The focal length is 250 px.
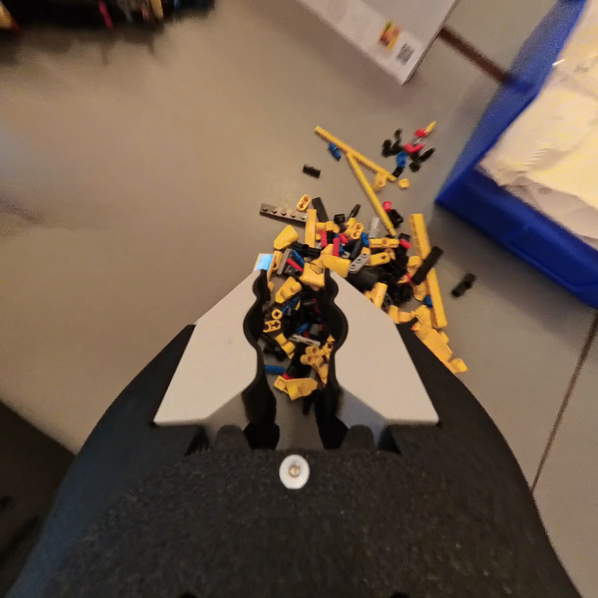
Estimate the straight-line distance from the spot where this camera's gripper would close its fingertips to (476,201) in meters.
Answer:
0.155

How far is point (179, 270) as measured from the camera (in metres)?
0.193

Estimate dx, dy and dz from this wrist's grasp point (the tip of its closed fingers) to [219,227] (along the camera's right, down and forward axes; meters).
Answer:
(-0.064, -0.043, 0.052)

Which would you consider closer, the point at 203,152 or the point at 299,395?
the point at 299,395

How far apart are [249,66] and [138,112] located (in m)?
0.110

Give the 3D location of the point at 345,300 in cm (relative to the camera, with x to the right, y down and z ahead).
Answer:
(2.0, 0.1, 10.7)

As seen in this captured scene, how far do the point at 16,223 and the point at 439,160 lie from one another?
358 millimetres

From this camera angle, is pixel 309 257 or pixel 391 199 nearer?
pixel 309 257

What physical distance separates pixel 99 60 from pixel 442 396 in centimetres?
34.3

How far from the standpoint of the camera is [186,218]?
201mm

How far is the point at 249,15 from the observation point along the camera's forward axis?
9.59 inches

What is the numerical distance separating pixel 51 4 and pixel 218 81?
0.444 ft

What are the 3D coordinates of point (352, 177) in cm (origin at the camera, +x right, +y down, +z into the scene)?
(4.9, -11.1, 22.9)

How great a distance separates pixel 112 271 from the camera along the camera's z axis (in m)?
0.186

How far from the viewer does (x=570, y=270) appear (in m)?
0.197

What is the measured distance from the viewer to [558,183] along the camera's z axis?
182 mm

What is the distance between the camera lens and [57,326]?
0.174 m

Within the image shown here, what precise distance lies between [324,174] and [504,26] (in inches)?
12.01

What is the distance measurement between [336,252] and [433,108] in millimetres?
199

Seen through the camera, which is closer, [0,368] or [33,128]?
[0,368]

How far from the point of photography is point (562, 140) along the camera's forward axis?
189 mm

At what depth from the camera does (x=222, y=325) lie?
9.3cm

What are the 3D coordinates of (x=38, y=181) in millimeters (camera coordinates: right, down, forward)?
(-197, -89, 190)

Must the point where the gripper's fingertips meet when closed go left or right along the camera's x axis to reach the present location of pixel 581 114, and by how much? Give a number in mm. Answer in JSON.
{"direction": "right", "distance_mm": 229}

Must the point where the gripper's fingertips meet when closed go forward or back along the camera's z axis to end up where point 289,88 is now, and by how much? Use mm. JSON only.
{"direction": "forward", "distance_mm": 84}
